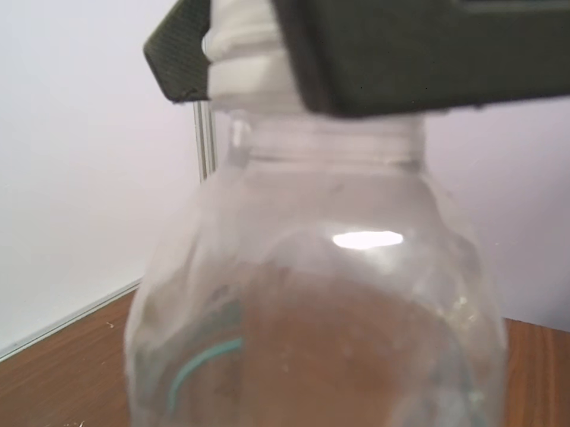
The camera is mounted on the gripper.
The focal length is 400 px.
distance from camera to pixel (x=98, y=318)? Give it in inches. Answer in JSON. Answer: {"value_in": 24.0}
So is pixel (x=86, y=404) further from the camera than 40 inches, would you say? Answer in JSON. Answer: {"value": false}
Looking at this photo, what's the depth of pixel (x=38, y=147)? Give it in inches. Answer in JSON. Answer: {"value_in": 21.7}
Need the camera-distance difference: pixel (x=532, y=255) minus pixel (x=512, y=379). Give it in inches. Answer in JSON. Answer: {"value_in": 4.5}
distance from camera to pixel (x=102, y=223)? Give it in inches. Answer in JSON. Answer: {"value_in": 25.6}
